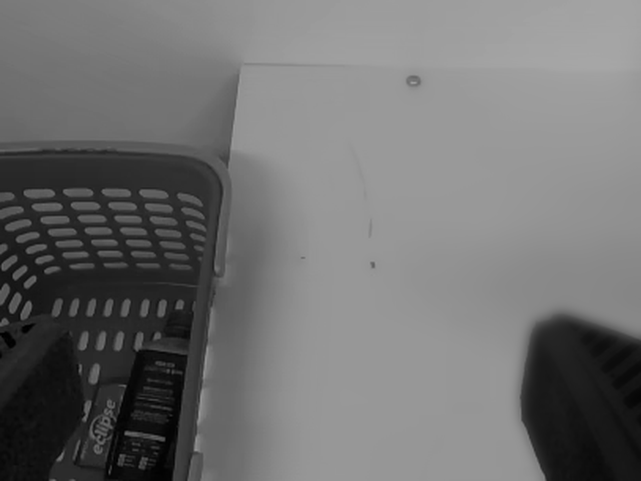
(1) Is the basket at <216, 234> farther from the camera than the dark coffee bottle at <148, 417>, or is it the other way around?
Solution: the dark coffee bottle
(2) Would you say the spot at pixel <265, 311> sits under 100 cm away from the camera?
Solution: yes
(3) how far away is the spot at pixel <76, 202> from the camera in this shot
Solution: approx. 56.3 cm
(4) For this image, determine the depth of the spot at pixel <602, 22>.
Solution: approx. 55.9 cm
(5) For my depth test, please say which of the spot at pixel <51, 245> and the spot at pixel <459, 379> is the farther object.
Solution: the spot at pixel <51, 245>
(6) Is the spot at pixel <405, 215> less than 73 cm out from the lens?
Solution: yes
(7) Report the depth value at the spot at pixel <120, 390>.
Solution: approx. 57.2 cm
